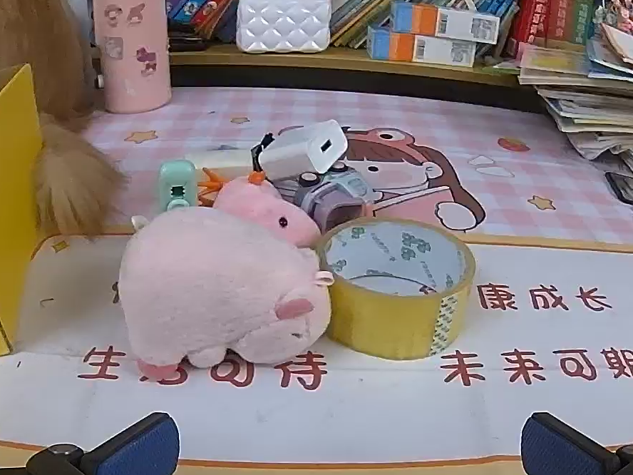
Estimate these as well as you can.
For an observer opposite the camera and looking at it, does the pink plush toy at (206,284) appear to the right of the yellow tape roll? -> yes
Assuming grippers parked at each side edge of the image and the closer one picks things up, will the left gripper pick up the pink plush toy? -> yes
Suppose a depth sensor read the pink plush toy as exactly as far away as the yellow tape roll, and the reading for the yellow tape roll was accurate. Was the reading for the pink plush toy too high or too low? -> too high
